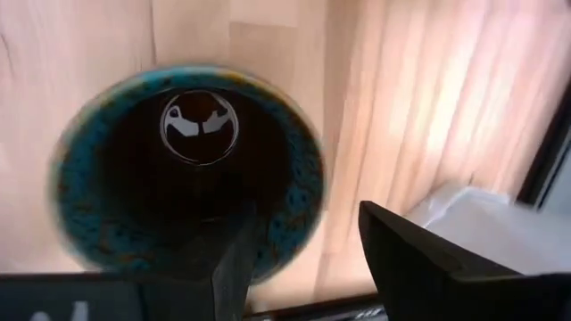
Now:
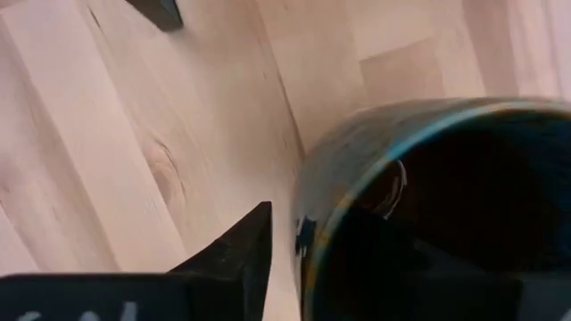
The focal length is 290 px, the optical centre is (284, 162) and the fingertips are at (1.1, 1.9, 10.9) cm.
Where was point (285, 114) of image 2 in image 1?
[146, 43]
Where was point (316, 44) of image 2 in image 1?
out of view
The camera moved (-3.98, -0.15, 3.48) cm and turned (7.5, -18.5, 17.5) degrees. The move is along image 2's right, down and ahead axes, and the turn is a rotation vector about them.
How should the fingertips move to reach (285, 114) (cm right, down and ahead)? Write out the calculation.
In image 1: (146, 43)
Lens distortion: small
Corrected for the turn = (146, 43) rotated by (-7.5, 18.5, -17.5) degrees = (231, 122)
Disparity in x = 231 - 285 = -54 px
Pixels from centre = 231 - 284 = -53 px
Depth = (focal length × move right - pixels from centre × move ahead) / disparity = (290 × (-3.98) - (-53) × 3.48) / (-54) = (-1154.2 - (-184.44)) / (-54) = -969.76 / (-54) = 18.0 cm
Right of the camera = (x - centre x) × depth / focal length = (285 - 284) × 18.0 / 290 = 0.1 cm
Down from the camera = (y - centre y) × depth / focal length = (114 - 162) × 18.0 / 290 = -3.0 cm
From the fingertips = (right, down, depth) - fingertips = (0.1, -3.0, 18.0) - (1.1, 1.9, 10.9) = (-1.0, -4.9, 7.1) cm
Between the fingers? no
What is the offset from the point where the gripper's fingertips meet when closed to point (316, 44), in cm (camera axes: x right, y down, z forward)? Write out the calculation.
In image 1: out of view, so can't triangulate
Depth by eye ≈ 16.9 cm
Right of the camera = (x - centre x) × depth / focal length = (316 - 284) × 16.9 / 290 = 1.9 cm
Down from the camera = (y - centre y) × depth / focal length = (44 - 162) × 16.9 / 290 = -6.9 cm
From the fingertips = (right, down, depth) - fingertips = (1.9, -6.9, 16.9) - (1.1, 1.9, 10.9) = (0.8, -8.8, 6.0) cm
Between the fingers? no
